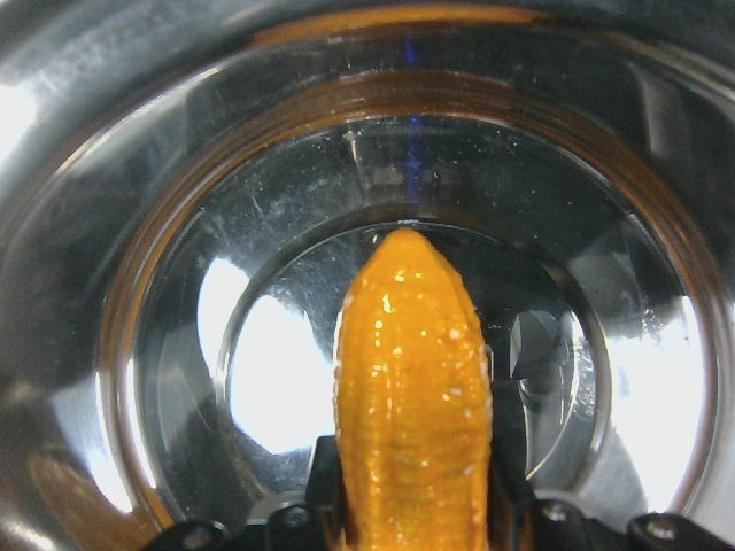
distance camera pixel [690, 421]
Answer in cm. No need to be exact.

Approximately 18 cm.

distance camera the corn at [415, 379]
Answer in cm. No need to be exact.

Approximately 13 cm.

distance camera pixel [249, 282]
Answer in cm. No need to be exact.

Approximately 18 cm.

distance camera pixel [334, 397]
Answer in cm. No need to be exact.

Approximately 14 cm.

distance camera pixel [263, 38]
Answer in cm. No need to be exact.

Approximately 10 cm.

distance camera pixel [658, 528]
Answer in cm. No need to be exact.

Approximately 10 cm.

